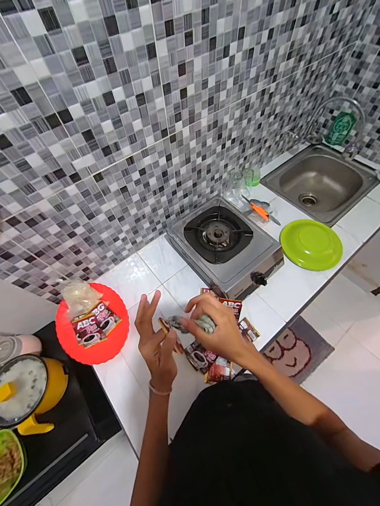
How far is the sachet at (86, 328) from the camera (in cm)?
68.5
